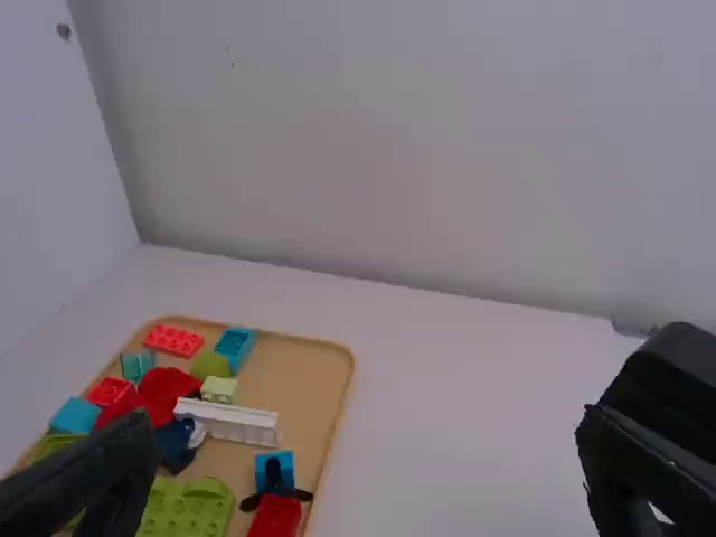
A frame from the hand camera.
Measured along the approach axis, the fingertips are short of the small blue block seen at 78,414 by 9.2 inches.
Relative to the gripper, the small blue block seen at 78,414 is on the left.
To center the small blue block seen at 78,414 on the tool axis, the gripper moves 10.6 inches left and 8.8 inches down.
